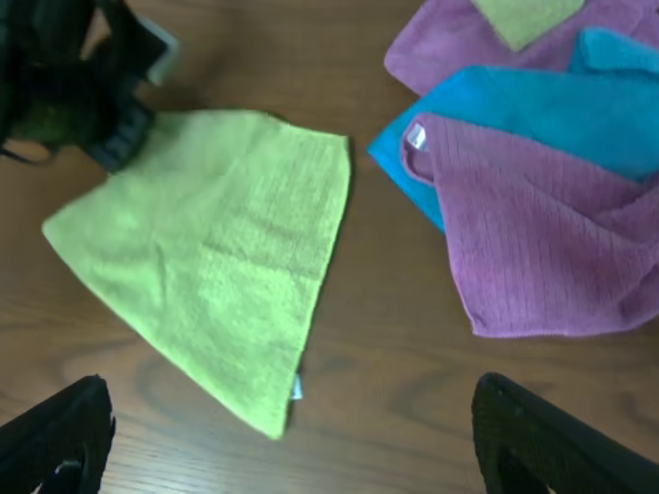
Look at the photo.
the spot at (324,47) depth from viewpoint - 49.4 cm
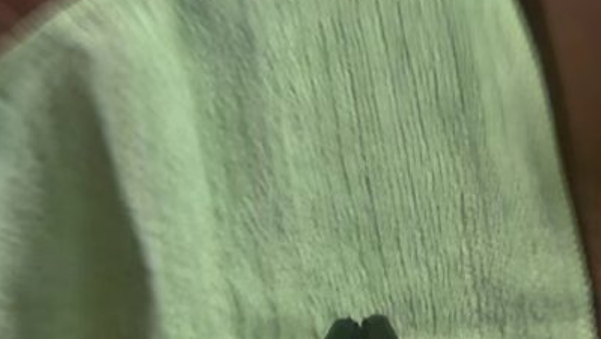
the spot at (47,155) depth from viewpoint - 21.2 cm
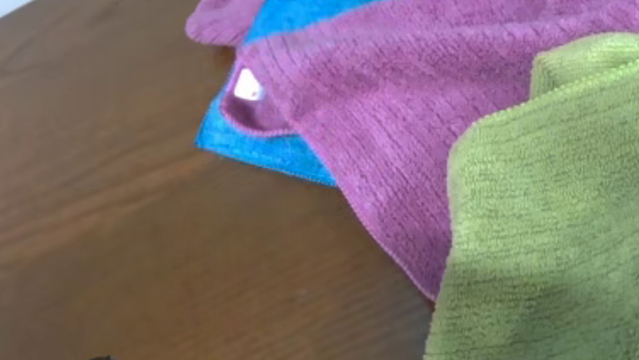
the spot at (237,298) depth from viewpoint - 26.6 cm
